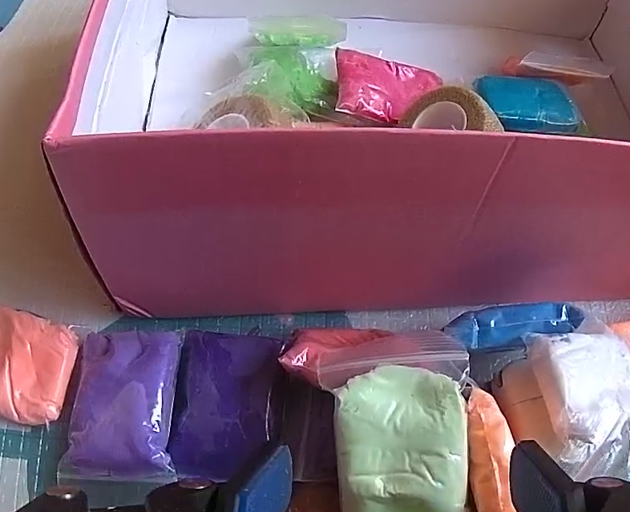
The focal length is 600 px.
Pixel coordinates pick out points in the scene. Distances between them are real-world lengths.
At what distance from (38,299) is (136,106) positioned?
10.5cm

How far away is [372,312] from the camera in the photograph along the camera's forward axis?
9.95 inches

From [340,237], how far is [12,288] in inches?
6.18

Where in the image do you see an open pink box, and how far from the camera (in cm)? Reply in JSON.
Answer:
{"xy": [422, 226], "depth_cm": 19.8}

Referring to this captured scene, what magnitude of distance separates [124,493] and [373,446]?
3.79 inches

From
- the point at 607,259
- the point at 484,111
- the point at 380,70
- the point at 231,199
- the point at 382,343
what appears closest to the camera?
the point at 231,199

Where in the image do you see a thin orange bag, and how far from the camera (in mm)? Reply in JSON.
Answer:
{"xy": [494, 474], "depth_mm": 177}

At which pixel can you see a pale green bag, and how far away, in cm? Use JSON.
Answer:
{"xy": [398, 458], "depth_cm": 18.1}

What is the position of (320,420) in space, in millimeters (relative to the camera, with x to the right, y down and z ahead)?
(1, 58, 207)

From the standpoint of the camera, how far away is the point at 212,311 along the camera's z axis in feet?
0.794

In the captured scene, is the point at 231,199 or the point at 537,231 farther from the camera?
the point at 537,231

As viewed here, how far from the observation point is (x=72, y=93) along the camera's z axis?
0.556ft

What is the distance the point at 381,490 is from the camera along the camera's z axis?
17.8 cm

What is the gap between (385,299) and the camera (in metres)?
0.243

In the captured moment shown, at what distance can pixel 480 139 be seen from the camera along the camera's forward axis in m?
0.162

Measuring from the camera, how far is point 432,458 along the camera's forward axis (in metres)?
0.180

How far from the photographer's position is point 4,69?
0.327 meters

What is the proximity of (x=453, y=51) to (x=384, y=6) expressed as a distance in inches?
2.03

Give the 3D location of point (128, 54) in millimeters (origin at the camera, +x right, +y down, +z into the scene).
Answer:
(-90, -96, 265)

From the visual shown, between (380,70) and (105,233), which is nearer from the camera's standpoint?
(105,233)
